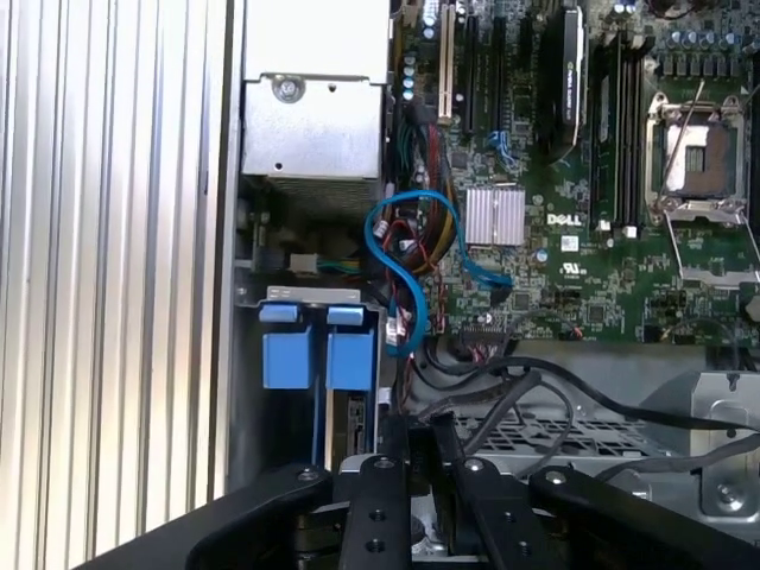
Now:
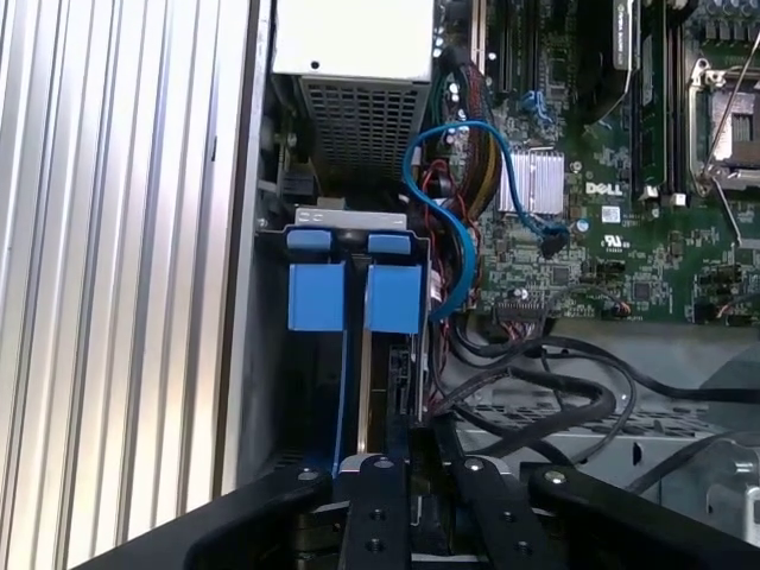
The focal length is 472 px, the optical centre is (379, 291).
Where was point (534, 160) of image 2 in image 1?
[498, 196]
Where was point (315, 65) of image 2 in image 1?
[279, 166]
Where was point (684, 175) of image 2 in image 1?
[638, 205]
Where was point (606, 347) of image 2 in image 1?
[563, 364]
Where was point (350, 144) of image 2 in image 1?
[321, 204]
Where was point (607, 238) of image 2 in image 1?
[565, 265]
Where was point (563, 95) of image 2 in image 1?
[527, 131]
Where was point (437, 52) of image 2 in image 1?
[408, 94]
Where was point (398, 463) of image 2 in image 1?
on the gripper
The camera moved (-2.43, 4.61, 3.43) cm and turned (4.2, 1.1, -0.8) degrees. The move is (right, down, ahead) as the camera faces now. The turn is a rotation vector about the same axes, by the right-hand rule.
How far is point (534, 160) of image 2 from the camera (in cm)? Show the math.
Match in image 1: (498, 196)
Lens distortion: small
Corrected for the turn = (498, 196) rotated by (-4.2, -1.1, 0.8) degrees = (488, 233)
Parallax in y = 233 - 160 = 73 px
Pixels from centre = 233 - 291 = -58 px
Depth = (focal length · move down - pixels from centre · move ahead) / parallax = (472 · 4.61 - (-58) · 3.43) / 73 = (2175.92 - (-198.94)) / 73 = 2374.86 / 73 = 32.5 cm
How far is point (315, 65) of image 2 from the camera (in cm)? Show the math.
Match in image 1: (279, 166)
Lens distortion: small
Corrected for the turn = (279, 166) rotated by (-4.2, -1.1, 0.8) degrees = (273, 201)
Parallax in y = 201 - 65 = 136 px
Pixels from centre = 201 - 291 = -90 px
Depth = (focal length · move down - pixels from centre · move ahead) / parallax = (472 · 4.61 - (-90) · 3.43) / 136 = (2175.92 - (-308.7)) / 136 = 2484.62 / 136 = 18.3 cm
